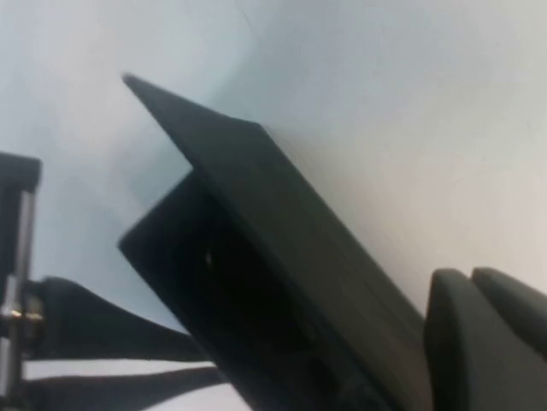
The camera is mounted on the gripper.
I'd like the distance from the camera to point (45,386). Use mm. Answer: Roughly 181 mm.
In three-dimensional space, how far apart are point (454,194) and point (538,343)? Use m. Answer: 0.125 m
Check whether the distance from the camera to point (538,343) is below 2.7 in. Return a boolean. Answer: False
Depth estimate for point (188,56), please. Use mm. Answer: Point (188,56) sits about 239 mm away.
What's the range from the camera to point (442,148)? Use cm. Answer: Roughly 20.3 cm.
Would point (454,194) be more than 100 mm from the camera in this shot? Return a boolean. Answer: True
